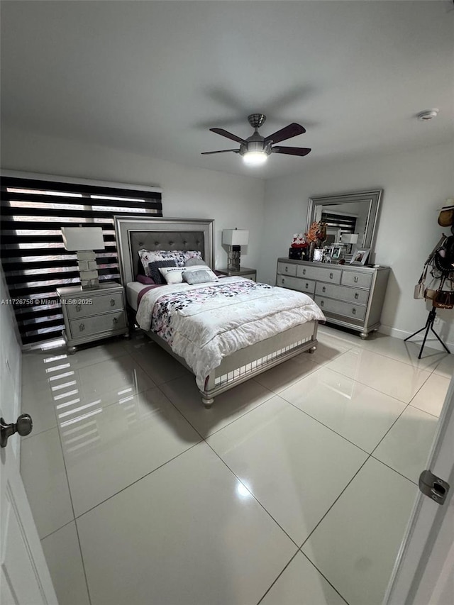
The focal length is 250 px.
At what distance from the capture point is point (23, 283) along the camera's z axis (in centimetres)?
281

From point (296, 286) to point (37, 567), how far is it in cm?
386

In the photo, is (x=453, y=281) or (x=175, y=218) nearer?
(x=453, y=281)

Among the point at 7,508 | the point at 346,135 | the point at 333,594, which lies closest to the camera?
the point at 7,508

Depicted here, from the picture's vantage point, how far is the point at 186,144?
9.43 feet

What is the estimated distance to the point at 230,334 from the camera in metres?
2.01

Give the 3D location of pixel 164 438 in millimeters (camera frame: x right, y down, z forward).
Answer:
(-445, 965, 1756)

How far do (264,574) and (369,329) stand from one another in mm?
3008

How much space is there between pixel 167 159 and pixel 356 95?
2485mm

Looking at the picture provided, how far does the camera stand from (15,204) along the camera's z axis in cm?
265

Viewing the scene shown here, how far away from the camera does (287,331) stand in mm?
2492

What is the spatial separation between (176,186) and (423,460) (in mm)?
4044

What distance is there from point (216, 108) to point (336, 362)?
8.94ft

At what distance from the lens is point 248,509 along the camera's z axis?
1325mm

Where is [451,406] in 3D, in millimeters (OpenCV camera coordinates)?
(477, 222, 527)

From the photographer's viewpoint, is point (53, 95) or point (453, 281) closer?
point (53, 95)

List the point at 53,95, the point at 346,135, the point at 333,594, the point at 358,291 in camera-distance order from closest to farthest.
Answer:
the point at 333,594
the point at 53,95
the point at 346,135
the point at 358,291

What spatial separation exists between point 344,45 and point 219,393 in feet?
7.80

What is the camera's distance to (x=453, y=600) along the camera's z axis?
1.97ft

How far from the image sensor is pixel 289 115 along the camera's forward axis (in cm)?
215

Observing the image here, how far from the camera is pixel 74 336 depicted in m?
2.83

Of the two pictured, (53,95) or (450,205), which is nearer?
(53,95)

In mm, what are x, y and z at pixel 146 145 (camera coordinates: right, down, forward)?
(-960, -1870, 2957)
